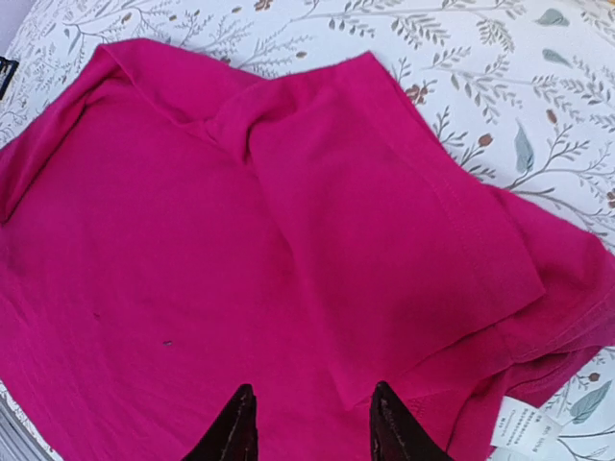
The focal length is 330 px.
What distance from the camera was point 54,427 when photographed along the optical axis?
21.0 centimetres

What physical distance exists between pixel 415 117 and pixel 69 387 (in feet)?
1.100

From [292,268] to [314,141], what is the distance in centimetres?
6.7

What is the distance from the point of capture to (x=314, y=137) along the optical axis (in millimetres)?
162

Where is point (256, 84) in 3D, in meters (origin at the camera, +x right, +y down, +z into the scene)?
(-0.030, -0.082, 0.171)

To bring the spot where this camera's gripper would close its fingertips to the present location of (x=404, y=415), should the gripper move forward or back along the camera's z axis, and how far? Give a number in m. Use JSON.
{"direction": "back", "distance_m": 0.023}

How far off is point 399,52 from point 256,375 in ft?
0.686

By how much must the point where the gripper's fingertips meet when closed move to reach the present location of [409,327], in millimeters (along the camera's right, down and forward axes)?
(43, -9, 43)

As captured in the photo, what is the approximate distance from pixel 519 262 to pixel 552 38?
165 millimetres

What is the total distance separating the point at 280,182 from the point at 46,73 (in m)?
0.390

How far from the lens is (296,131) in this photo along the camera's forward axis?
16.5 centimetres

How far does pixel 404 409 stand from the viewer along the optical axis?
0.242 feet

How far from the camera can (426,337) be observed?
13.4 cm

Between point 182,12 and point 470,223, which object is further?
point 182,12

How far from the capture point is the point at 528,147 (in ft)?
0.496

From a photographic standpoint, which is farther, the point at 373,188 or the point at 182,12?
the point at 182,12

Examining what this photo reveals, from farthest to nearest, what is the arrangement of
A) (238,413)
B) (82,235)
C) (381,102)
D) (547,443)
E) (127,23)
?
(127,23) > (82,235) > (381,102) > (547,443) > (238,413)

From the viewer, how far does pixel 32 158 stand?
0.241m

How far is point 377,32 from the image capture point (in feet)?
0.602

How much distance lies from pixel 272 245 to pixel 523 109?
166 millimetres

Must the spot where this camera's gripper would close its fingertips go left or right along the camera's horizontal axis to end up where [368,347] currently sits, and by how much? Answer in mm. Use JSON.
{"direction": "right", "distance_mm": 26}

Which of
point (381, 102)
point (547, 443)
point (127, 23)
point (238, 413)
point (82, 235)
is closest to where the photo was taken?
point (238, 413)

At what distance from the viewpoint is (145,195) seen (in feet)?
0.676

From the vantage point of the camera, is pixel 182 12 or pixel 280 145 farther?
pixel 182 12

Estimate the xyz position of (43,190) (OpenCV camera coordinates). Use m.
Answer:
(-0.261, -0.038, 0.248)

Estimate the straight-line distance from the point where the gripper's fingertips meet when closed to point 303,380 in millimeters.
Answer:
73

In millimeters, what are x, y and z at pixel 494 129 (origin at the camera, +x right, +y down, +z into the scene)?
(104, -56, 158)
